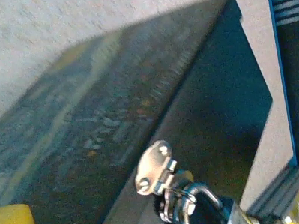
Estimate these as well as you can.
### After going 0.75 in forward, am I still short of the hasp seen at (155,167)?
Yes.

